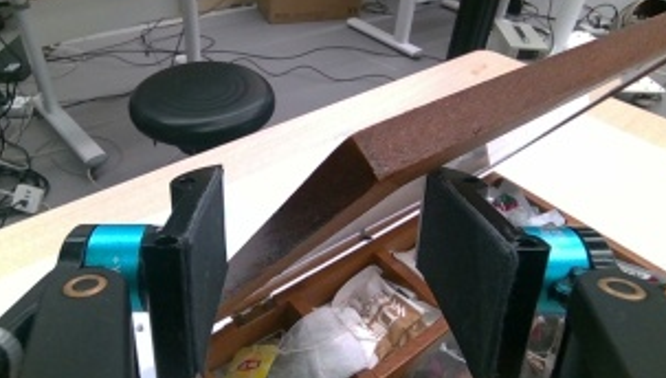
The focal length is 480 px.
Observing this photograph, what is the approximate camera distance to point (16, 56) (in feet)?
6.40

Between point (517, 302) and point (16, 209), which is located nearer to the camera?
point (517, 302)

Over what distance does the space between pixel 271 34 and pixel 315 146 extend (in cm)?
217.3

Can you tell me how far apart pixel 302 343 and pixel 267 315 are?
0.03m

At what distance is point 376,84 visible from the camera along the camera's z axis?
2.13m

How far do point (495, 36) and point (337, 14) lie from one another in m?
0.86

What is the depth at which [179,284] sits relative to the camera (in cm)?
7.7

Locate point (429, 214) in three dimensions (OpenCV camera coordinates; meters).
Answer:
(0.020, 0.005, 0.104)

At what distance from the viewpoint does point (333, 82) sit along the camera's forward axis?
2.11 metres

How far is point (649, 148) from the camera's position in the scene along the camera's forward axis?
52.2cm

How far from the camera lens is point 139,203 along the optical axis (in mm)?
399

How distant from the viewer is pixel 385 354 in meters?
0.24

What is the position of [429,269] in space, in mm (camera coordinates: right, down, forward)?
(20, 17, 105)

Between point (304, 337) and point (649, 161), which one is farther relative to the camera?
point (649, 161)

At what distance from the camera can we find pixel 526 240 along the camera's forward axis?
7.8cm

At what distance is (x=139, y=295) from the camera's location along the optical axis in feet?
0.26

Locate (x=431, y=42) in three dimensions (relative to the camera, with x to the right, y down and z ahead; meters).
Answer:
(0.499, -0.750, 2.534)

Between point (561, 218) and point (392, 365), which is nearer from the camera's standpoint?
point (392, 365)

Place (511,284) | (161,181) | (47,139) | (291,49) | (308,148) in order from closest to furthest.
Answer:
(511,284)
(161,181)
(308,148)
(47,139)
(291,49)

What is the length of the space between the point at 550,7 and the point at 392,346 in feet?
10.71

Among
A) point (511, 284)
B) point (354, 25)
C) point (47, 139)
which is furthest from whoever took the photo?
point (354, 25)

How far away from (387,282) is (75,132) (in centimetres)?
154.1

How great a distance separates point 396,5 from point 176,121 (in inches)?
93.76
